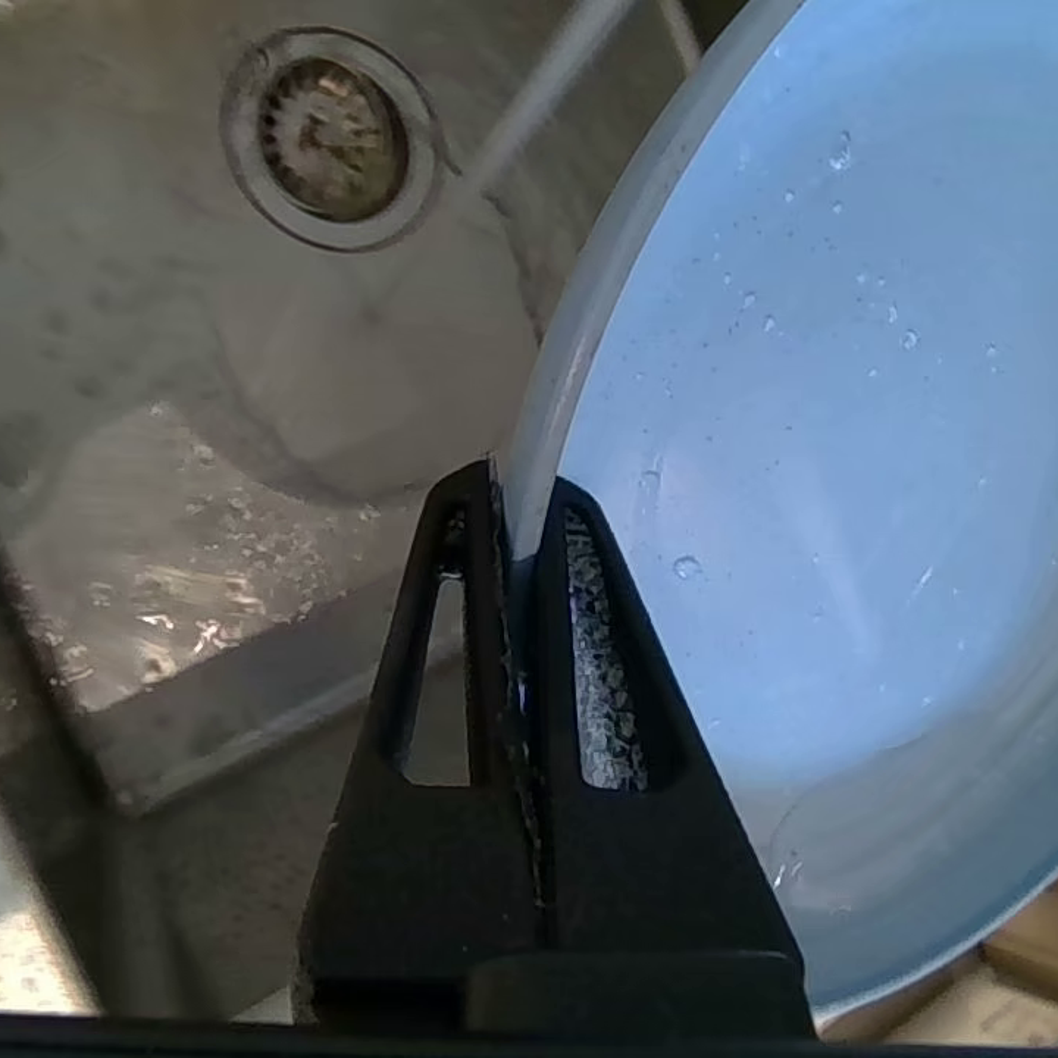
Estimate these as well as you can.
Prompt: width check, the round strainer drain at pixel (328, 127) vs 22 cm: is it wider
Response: no

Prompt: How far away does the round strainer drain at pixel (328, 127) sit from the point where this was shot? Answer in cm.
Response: 50.3 cm

